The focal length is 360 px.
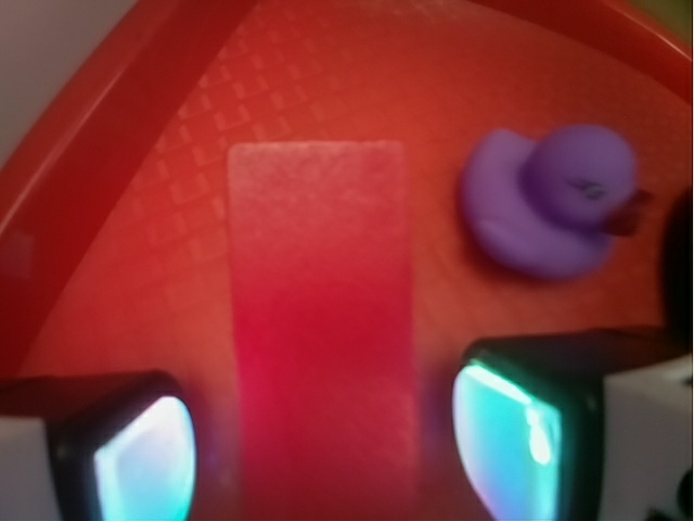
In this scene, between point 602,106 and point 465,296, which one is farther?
point 602,106

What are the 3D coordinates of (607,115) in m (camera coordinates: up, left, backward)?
(0.046, -0.084, -0.101)

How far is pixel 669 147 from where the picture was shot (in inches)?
3.89

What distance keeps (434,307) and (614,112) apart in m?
0.088

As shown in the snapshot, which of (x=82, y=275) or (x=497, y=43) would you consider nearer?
(x=82, y=275)

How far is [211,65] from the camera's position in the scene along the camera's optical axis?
0.324ft

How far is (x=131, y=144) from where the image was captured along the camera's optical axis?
0.086 m

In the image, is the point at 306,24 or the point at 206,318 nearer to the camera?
the point at 206,318

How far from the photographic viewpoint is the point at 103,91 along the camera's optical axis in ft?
0.260

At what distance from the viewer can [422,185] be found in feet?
0.292

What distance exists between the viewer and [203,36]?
9.6cm

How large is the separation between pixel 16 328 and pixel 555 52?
0.167 metres

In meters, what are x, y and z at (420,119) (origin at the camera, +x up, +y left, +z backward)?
(0.039, -0.024, -0.095)

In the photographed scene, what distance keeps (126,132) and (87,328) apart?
0.155 ft

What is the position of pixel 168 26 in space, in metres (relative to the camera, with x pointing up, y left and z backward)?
(0.063, 0.042, -0.089)

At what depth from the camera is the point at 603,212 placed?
0.063m

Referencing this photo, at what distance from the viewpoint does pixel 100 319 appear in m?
0.076

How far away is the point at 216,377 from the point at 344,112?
2.87 inches

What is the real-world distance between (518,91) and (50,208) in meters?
0.126

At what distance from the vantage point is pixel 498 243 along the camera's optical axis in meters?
0.073

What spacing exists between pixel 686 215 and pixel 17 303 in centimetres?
17.0
